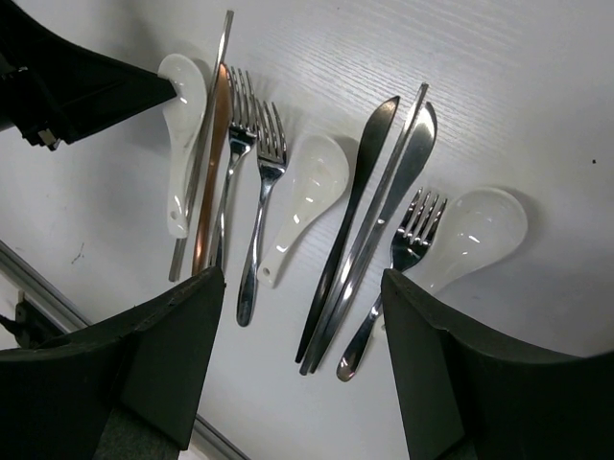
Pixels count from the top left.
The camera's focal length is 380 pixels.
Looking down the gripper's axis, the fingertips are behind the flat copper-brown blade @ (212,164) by 15.0 cm.
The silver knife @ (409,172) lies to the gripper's right.
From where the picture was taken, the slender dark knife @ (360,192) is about 25.2 cm away.
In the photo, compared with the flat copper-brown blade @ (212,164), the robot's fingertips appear lower.
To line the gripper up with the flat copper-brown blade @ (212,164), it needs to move 7.7 cm left.
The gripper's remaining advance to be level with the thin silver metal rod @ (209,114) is 17.3 cm.
